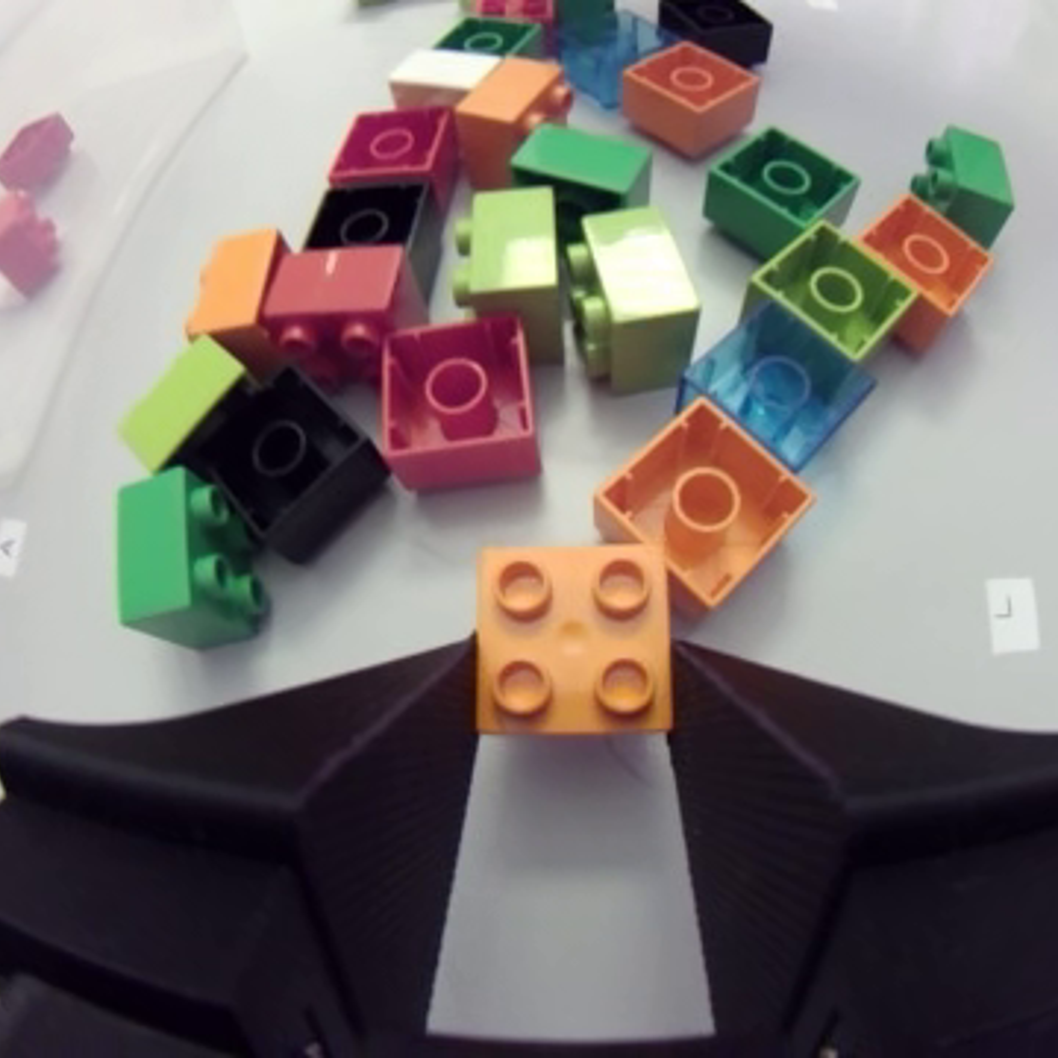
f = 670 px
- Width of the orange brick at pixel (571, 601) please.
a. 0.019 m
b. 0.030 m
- b.
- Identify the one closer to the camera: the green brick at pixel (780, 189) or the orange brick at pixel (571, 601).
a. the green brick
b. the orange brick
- b.
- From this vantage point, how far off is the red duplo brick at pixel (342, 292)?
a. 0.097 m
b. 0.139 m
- b.
